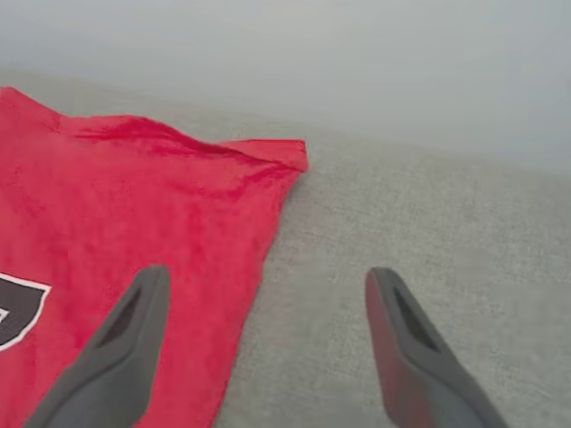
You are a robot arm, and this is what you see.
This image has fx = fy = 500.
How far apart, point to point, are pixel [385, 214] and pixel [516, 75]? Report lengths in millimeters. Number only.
253
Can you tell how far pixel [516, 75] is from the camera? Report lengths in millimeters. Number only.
458
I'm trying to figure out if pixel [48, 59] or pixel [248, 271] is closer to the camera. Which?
pixel [248, 271]
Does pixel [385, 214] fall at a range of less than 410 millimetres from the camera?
yes
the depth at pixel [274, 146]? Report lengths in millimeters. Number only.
325
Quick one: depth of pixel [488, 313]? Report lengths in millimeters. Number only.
255
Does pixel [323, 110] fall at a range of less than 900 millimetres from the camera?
yes
